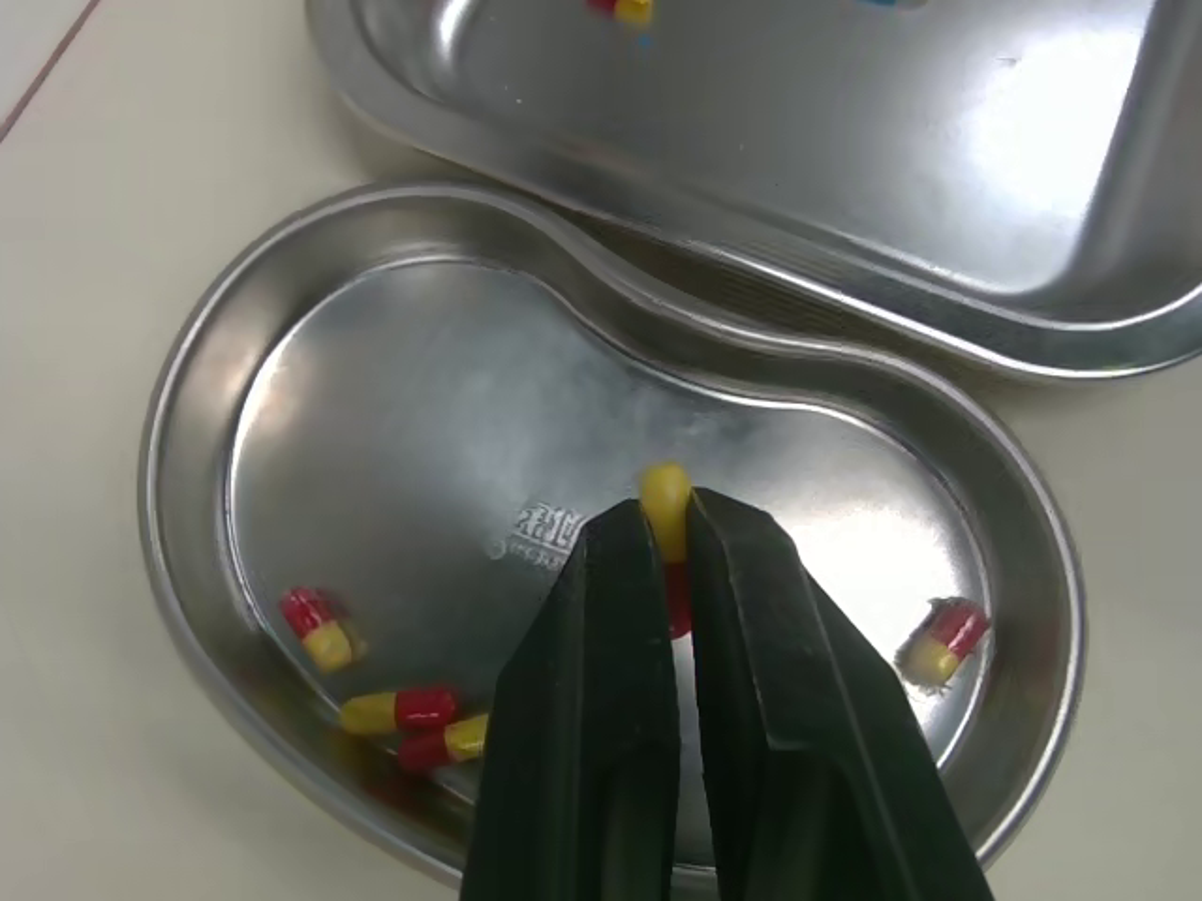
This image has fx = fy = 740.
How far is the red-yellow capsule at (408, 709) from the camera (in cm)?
13.8
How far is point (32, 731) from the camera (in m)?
0.143
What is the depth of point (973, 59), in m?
0.173
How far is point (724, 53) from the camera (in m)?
0.177
